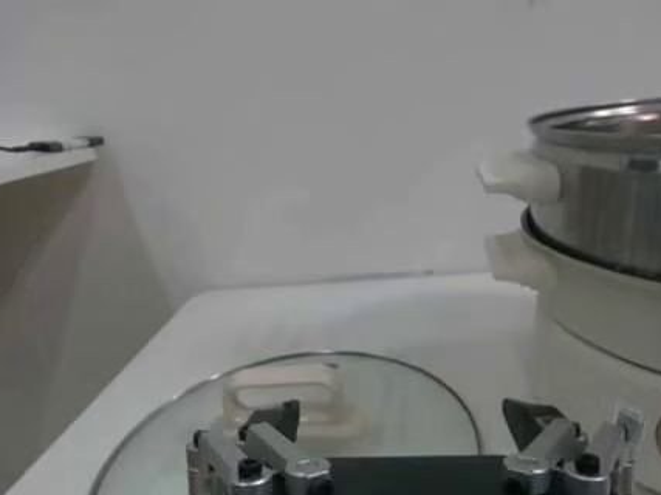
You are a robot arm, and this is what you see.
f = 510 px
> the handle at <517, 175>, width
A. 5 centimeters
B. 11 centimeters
A.
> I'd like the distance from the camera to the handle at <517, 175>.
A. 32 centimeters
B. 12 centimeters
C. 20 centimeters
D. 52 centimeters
A.
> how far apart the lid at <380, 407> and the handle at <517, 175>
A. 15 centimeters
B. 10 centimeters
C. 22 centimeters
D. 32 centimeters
C.
